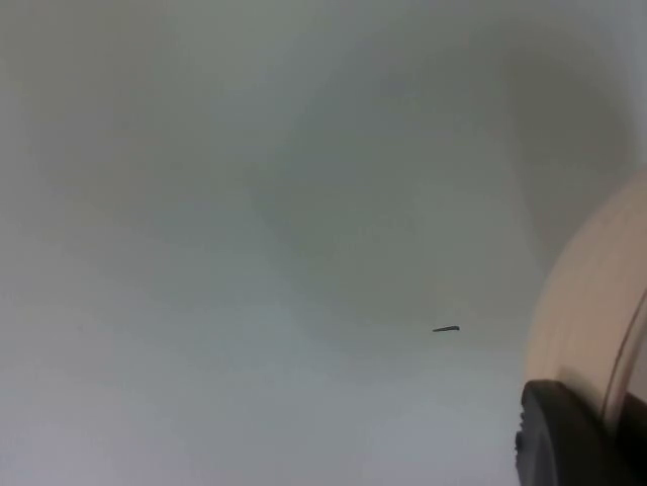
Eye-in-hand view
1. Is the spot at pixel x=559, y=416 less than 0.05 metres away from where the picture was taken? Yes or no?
No.
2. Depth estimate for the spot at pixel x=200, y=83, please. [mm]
226 millimetres.
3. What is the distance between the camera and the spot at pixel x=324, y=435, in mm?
251 millimetres.
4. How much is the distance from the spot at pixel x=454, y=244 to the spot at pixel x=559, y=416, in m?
0.148 metres.
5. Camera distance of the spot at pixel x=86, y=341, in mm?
235 millimetres.
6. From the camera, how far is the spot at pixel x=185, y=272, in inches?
9.3 inches.
